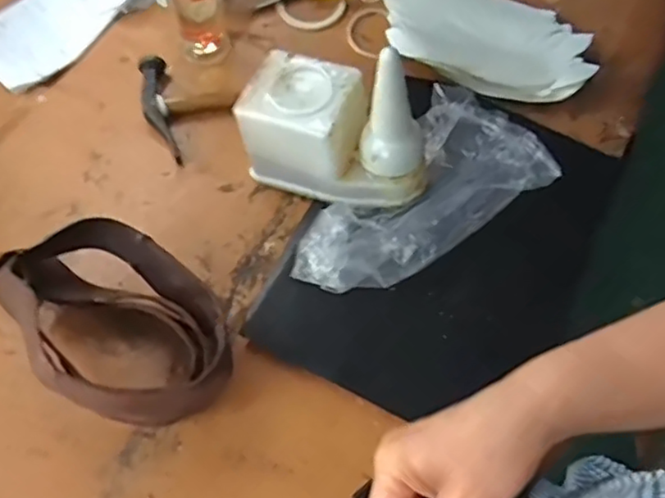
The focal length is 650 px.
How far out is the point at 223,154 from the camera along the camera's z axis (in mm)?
790

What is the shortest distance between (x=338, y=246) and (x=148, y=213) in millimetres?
228

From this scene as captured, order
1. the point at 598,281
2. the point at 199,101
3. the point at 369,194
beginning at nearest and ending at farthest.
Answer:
the point at 369,194 → the point at 199,101 → the point at 598,281

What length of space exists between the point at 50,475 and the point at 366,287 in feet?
1.201

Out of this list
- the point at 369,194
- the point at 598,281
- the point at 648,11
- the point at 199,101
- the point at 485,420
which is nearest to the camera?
the point at 485,420

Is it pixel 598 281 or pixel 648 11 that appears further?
pixel 598 281

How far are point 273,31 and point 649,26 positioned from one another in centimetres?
59.5

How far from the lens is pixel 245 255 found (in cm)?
74.4

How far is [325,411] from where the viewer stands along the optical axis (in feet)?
2.181

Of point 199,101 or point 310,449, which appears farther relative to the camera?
point 199,101

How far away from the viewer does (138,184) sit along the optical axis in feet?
2.505

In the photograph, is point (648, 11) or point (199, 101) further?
point (648, 11)

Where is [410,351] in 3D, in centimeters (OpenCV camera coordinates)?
(8.2, 10.8, 68.0)

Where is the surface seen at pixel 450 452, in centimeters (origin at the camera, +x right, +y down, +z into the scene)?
(6.3, 10.8, 34.5)

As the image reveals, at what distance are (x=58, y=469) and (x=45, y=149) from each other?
1.249 ft

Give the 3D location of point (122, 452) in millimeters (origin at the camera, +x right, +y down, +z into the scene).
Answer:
(-208, 202, 642)

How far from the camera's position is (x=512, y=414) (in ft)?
1.150

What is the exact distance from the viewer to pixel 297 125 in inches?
26.09

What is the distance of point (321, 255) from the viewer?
702 mm

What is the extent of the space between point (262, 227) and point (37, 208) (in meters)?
0.260

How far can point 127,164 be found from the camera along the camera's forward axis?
774 mm

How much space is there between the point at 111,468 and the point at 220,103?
1.468 feet

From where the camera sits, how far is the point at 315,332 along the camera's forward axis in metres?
0.686
